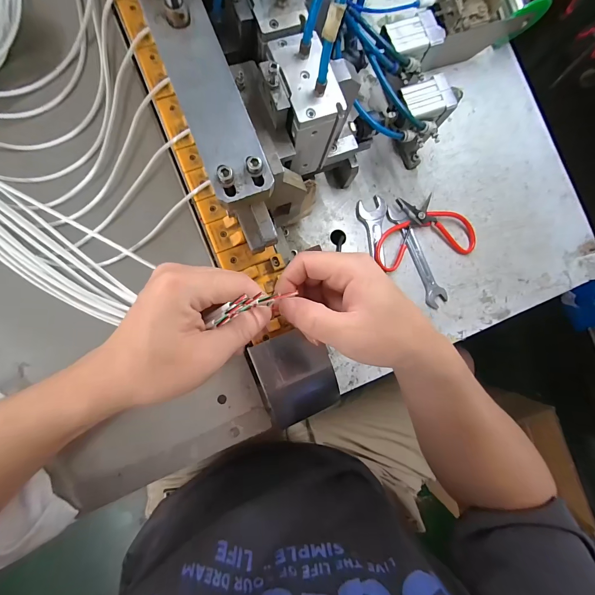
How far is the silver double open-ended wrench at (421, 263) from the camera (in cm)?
42.9
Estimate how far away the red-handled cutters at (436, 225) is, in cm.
43.1
